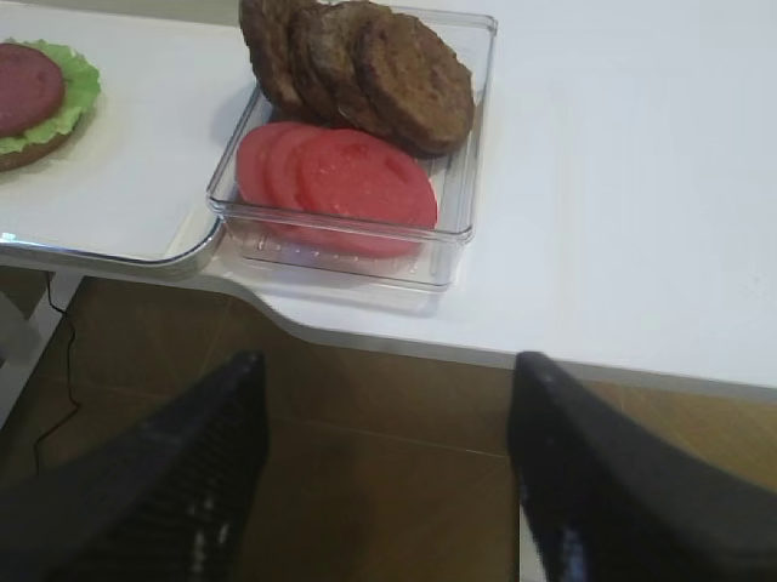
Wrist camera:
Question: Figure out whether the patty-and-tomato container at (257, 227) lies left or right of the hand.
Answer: Left

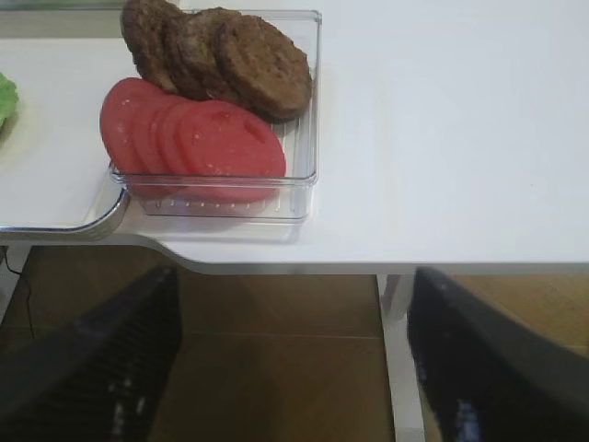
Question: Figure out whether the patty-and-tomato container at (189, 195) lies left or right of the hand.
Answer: Left

